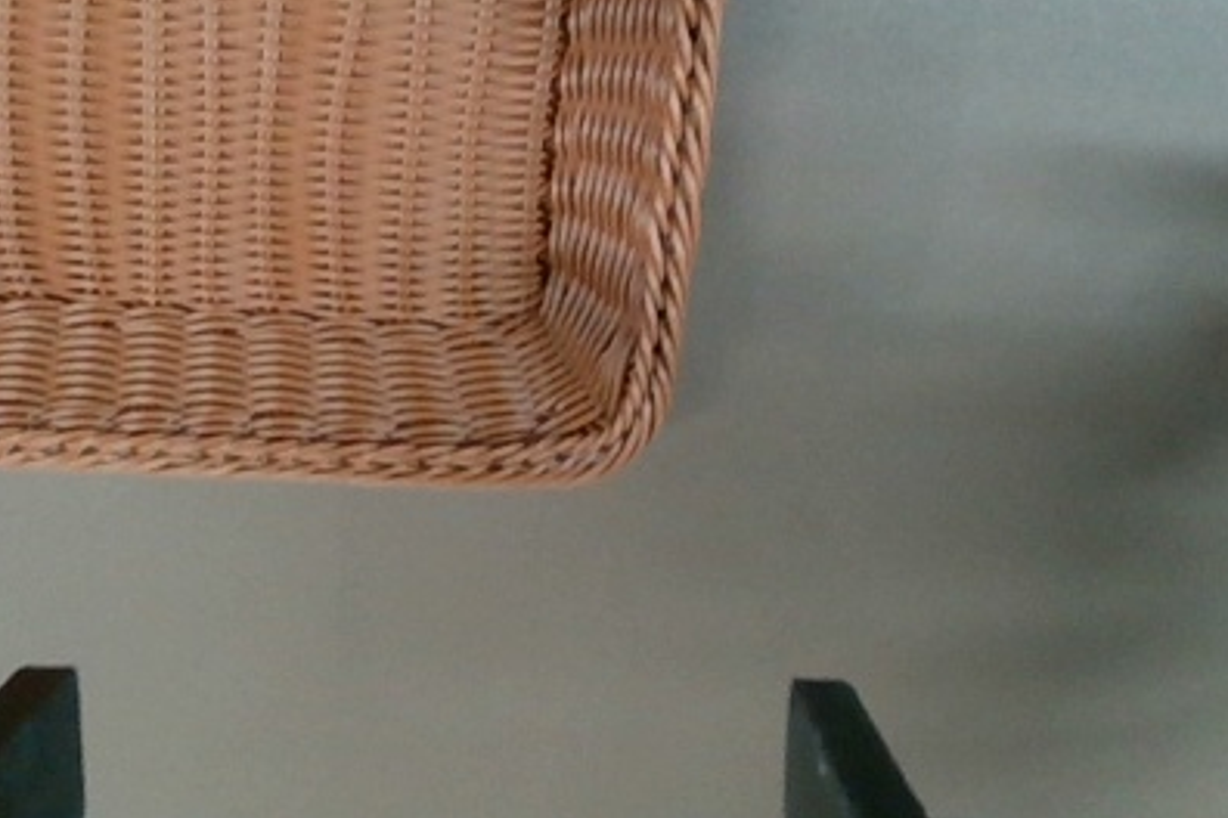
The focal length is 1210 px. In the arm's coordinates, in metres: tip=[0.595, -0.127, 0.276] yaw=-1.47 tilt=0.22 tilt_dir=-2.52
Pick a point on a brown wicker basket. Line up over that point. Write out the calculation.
Brown wicker basket: pixel (91, 35)
Spot straight below the gripper: (395, 256)
Gap right in the picture: about -0.094 m
Gap up in the picture: about 0.080 m
Picture right, in the arm's axes = (cos(yaw), sin(yaw)) = (cos(-1.47), sin(-1.47)) = (0.101, -0.995)
Picture up, in the arm's axes = (-sin(yaw), cos(yaw)) = (0.995, 0.101)
Move = gap right * picture right + gap up * picture up = -0.094 * (0.101, -0.995) + 0.080 * (0.995, 0.101) = (0.070, 0.102) m
Goal = tip + move = (0.595, -0.127) + (0.070, 0.102) = (0.665, -0.025) m
Distance to move = sqrt(0.070^2 + 0.102^2) = 0.124 m
Lined up already (within 0.02 m)? 0.124 >= 0.02, so no
